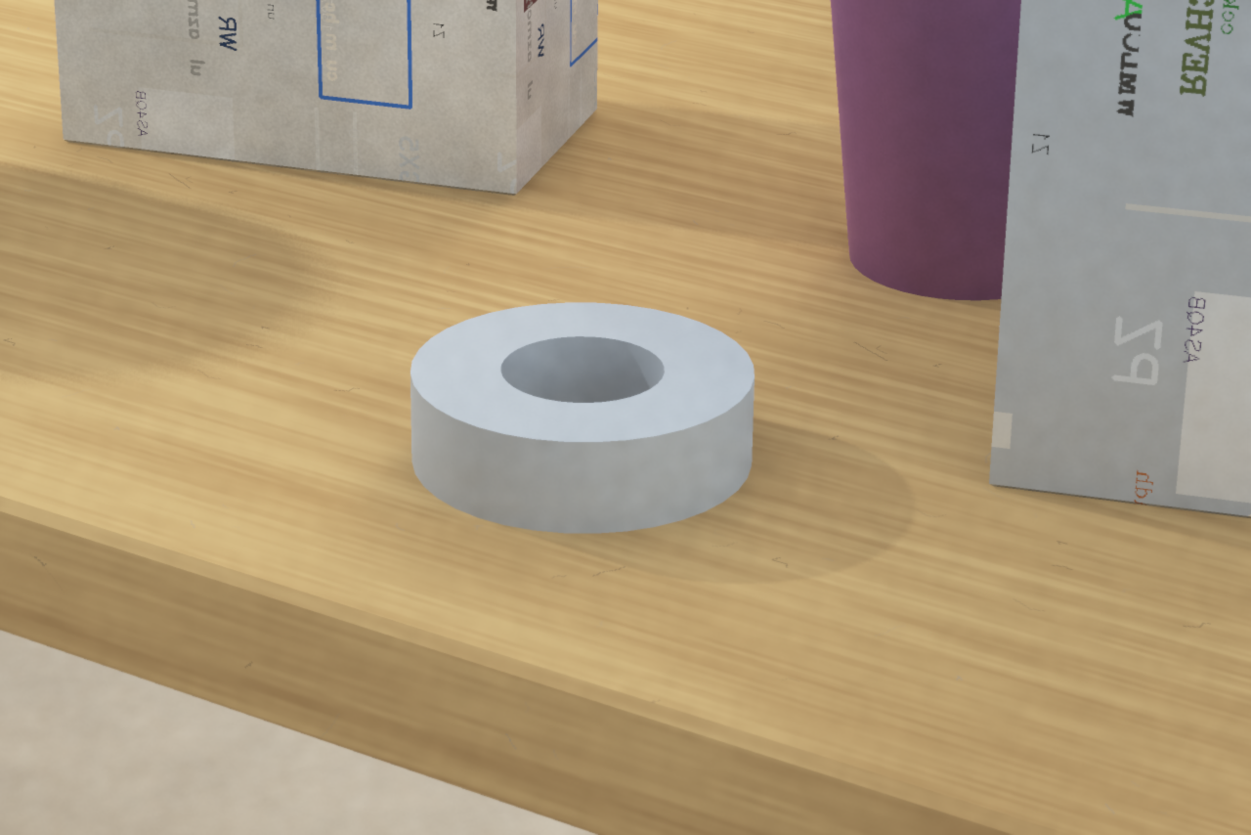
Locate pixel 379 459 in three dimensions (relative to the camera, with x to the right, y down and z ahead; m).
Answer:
(-0.048, 0.008, 0.628)

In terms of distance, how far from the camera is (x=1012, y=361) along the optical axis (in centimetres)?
60.7

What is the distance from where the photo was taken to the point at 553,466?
0.594 meters

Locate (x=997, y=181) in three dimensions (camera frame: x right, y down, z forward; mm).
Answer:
(81, -51, 690)

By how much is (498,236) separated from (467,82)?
0.133 feet

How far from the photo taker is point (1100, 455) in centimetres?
61.1

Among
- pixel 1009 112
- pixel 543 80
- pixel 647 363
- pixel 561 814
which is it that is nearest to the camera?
pixel 561 814

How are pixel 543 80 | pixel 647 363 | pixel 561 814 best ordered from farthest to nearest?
pixel 543 80 → pixel 647 363 → pixel 561 814

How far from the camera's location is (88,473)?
24.42 inches

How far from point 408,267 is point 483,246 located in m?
0.021

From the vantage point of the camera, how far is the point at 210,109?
77.5 centimetres

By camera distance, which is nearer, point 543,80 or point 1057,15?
point 1057,15

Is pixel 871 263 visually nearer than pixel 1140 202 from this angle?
No

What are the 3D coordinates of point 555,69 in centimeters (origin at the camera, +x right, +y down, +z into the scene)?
(-1.7, -8.5, 77.7)

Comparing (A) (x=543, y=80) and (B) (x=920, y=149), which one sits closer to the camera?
(B) (x=920, y=149)

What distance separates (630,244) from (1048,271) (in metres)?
0.156

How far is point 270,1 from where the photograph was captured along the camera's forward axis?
75.8 cm

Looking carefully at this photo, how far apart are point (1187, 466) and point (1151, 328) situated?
0.095 feet

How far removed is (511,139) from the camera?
75.4 centimetres

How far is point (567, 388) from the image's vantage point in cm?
64.1

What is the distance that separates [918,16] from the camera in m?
0.674

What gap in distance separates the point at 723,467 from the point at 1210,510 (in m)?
0.093

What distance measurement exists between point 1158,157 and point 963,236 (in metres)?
0.116
